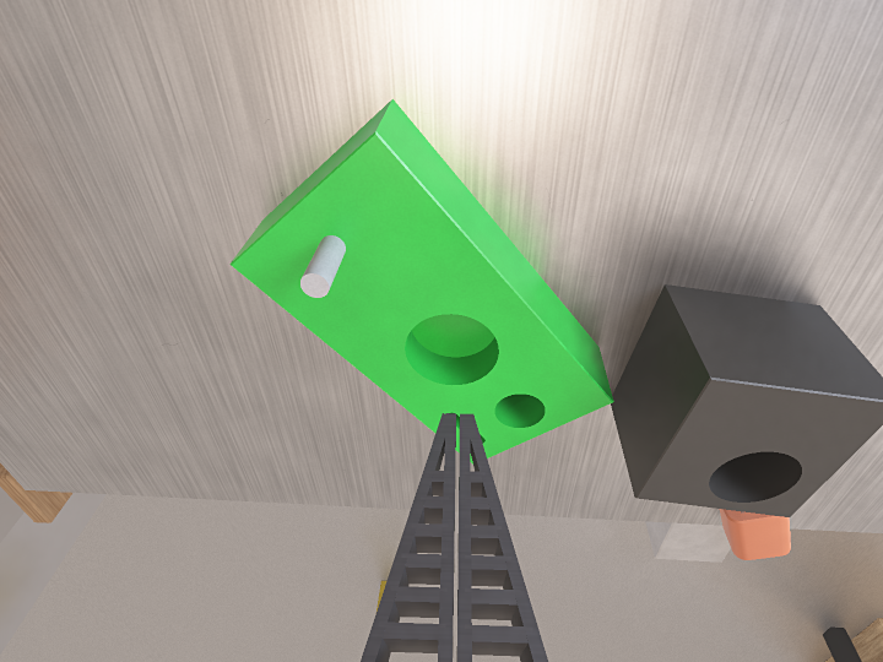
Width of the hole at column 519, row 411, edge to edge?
about 2.0 cm
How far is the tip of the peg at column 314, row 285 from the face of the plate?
about 2.2 cm
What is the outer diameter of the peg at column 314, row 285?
about 0.8 cm
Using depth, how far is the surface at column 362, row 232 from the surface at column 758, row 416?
about 14.0 cm
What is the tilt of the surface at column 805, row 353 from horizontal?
about 90 degrees
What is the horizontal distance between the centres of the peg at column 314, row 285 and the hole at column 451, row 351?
about 5.6 cm
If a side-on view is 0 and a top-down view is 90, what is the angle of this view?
about 51 degrees
